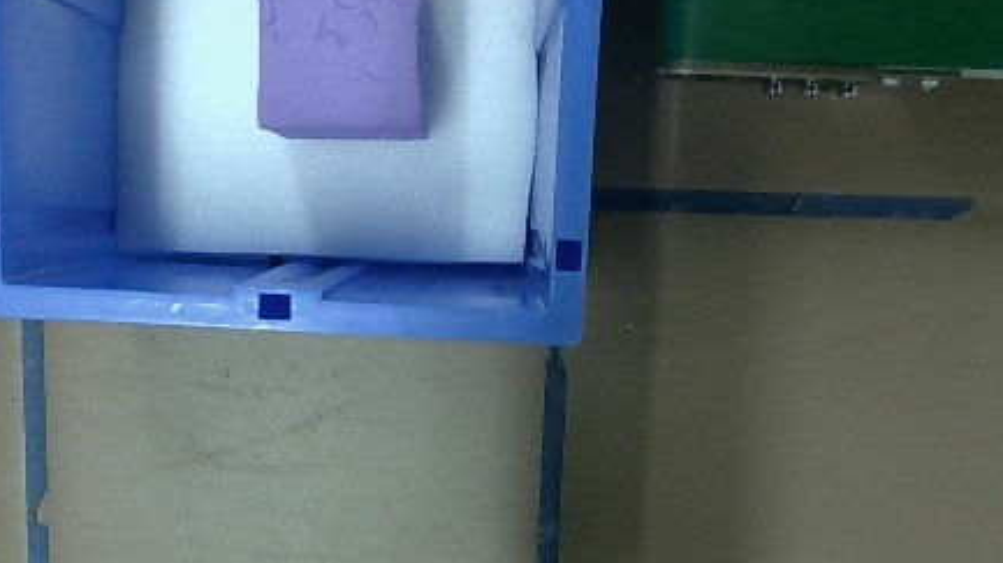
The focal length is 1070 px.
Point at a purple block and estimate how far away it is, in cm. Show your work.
Pixel: (339, 19)
Opposite edges: (260, 48), (422, 48)
Span in pixels = 422 - 260 = 162 px
Actual span ≈ 5.3 cm
Distance from the camera = focal length · actual span / span in pixels = 1070 · 5.3 / 162 = 35.0 cm
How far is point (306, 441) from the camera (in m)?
0.418
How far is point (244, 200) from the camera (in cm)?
37.2
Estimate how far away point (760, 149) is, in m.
0.402
